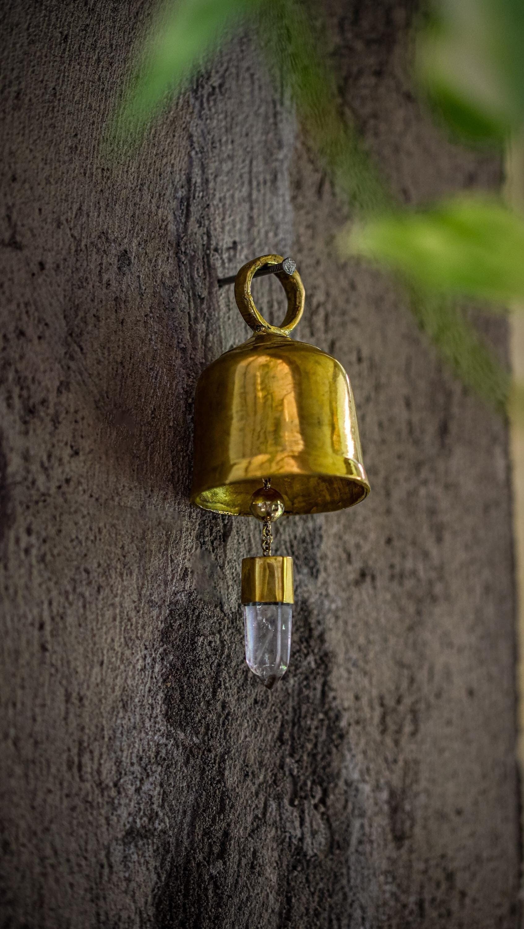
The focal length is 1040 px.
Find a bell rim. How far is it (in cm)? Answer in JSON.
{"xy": [278, 480], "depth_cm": 34.6}
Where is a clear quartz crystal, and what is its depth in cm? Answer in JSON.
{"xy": [268, 639], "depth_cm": 31.6}
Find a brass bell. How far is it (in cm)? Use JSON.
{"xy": [272, 451], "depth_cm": 30.8}
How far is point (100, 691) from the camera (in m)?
0.315
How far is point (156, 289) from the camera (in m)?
0.349
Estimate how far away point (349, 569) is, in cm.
41.4
